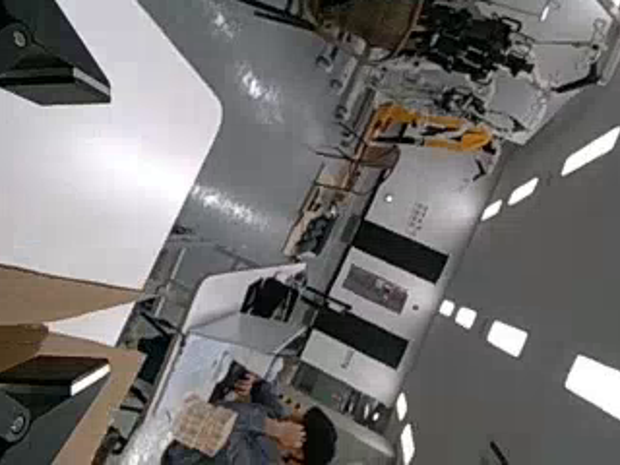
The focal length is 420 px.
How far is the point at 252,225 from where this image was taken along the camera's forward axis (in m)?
3.473

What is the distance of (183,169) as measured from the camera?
51.1cm

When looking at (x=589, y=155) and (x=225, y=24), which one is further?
(x=589, y=155)

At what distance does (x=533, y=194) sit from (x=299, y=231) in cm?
395.6

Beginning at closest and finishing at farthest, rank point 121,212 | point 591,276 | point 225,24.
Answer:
point 121,212 < point 225,24 < point 591,276

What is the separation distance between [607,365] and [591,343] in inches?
17.41

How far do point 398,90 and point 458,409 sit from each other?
4.088 m

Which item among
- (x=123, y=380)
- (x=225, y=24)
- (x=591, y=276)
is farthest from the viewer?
(x=591, y=276)

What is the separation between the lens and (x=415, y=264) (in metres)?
9.591

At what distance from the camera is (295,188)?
4.163 m

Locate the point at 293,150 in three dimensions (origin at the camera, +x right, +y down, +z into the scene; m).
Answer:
(-0.145, -0.712, 3.614)

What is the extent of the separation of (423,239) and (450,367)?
11.586 ft

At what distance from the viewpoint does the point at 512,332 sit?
4.838 metres

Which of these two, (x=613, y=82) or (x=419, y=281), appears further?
(x=419, y=281)

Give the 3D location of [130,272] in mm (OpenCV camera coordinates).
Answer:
(-217, 48, 502)

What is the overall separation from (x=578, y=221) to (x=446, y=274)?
506.2 centimetres

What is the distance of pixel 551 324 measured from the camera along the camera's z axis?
405.7 cm

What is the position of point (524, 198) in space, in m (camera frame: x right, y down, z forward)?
(3.553, -0.566, 7.015)

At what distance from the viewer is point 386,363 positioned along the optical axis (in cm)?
942.8

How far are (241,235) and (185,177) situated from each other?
283.0 centimetres

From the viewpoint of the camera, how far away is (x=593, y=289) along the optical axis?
356.0cm

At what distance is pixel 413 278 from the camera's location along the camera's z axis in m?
9.561

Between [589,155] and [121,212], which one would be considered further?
[589,155]
